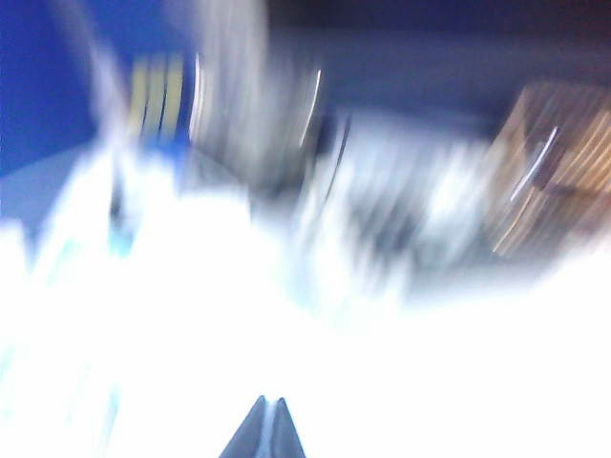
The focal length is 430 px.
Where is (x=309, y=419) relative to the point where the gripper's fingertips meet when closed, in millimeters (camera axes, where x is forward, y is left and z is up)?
(178, -7, -81)

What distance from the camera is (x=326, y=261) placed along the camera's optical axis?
38.3 centimetres

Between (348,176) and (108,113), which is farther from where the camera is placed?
(108,113)

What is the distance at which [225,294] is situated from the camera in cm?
32.7

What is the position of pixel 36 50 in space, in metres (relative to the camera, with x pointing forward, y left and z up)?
(0.406, 0.259, 0.169)

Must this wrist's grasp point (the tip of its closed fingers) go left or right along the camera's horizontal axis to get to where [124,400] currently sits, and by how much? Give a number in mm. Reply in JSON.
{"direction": "left", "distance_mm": 123}

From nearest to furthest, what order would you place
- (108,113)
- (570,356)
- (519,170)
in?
(570,356) < (519,170) < (108,113)

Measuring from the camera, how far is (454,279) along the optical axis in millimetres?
371

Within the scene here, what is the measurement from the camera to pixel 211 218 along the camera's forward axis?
17.58 inches

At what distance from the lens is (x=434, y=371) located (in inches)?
13.81

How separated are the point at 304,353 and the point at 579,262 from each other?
0.255m

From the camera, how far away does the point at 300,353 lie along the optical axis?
0.973 feet

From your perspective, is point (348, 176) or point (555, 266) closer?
point (555, 266)

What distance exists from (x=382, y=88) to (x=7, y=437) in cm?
35.4

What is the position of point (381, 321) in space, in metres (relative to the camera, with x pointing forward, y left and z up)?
(0.380, -0.059, -0.080)

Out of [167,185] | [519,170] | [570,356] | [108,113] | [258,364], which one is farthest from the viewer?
[108,113]

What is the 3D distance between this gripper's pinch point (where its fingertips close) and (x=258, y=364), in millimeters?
208

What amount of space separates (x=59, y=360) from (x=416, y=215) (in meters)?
0.315

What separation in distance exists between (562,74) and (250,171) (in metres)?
0.276

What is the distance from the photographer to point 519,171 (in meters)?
0.398

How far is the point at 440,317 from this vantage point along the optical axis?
382 millimetres

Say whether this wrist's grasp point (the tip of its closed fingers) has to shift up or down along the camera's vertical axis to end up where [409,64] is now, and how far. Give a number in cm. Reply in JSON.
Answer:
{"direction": "up", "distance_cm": 15.6}

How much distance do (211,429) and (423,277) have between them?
205 mm

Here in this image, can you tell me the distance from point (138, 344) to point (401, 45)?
28.8 centimetres

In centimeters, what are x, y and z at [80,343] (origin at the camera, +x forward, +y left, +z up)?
(33.0, 17.6, -8.6)

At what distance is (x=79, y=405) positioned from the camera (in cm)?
30.0
